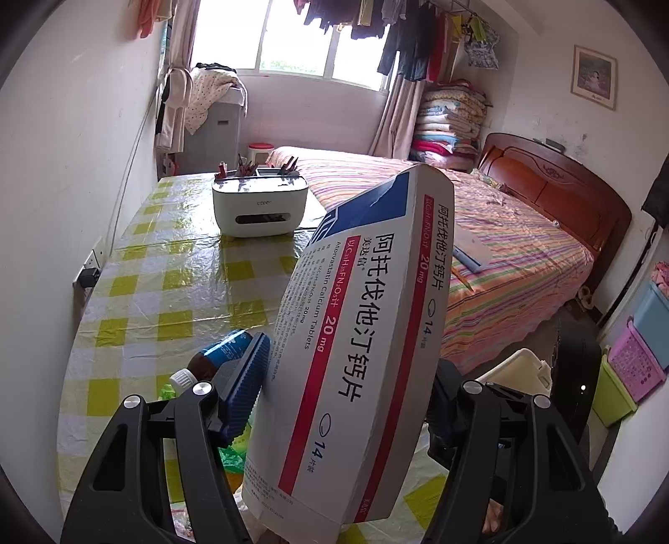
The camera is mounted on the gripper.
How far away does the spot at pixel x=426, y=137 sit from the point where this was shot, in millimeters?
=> 2467 millimeters
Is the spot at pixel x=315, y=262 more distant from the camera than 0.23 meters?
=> no
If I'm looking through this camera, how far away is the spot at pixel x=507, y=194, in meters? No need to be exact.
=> 1.86 meters
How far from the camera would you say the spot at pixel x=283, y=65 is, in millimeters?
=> 1951 millimeters
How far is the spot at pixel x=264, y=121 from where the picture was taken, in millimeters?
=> 2228 millimeters
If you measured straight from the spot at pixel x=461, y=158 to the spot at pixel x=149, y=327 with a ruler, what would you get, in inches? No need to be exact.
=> 114 inches
